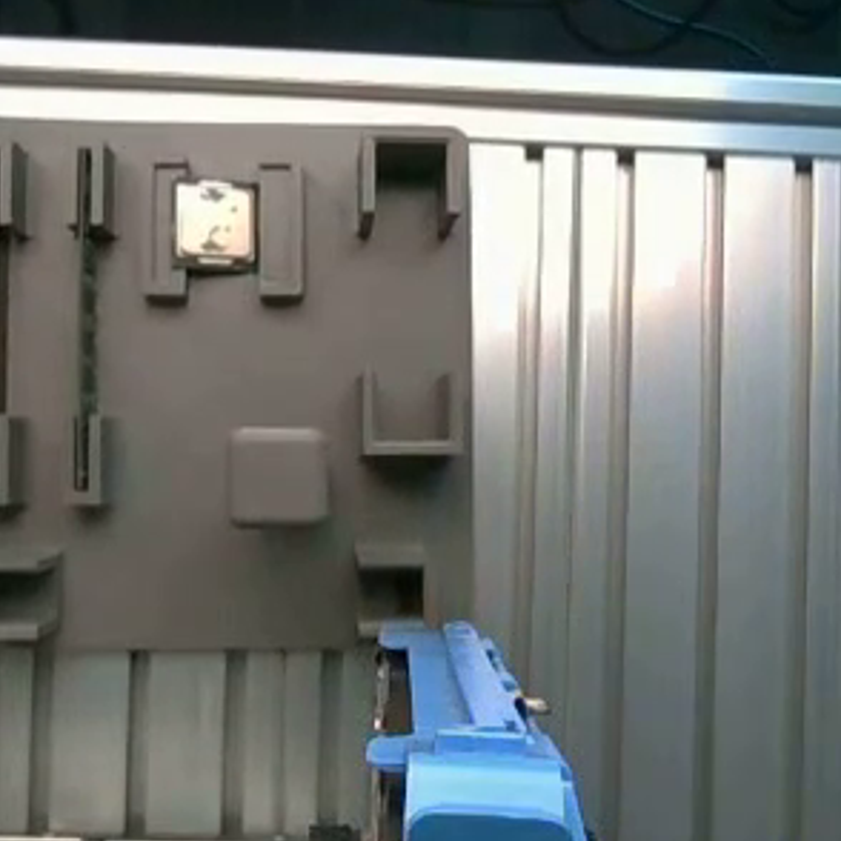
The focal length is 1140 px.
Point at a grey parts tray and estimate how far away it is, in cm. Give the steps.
Location: (218, 336)
Endpoints: (217, 127), (217, 647)
Apparent size = 647 − 127 = 520 px
Real size ≈ 21.3 cm
Distance = focal length × real size ÷ apparent size = 1140 × 21.3 ÷ 520 = 46.7 cm
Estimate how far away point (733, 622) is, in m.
0.48
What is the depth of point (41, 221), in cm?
45.9
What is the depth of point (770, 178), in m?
0.49
